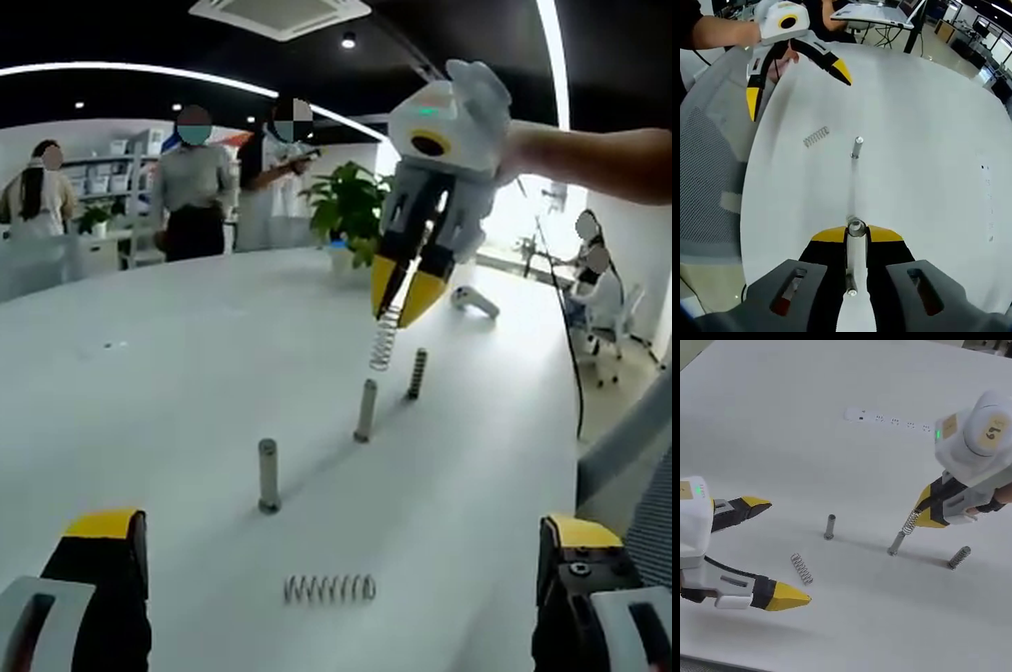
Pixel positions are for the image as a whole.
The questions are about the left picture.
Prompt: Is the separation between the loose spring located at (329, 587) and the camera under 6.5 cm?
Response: no

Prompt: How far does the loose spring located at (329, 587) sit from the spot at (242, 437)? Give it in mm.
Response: around 157 mm

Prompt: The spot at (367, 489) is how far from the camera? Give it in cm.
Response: around 23.8 cm

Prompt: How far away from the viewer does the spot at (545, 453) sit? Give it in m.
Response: around 0.282 m

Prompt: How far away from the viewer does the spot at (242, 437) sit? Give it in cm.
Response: around 28.2 cm

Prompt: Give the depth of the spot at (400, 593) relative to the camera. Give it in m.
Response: around 0.154 m

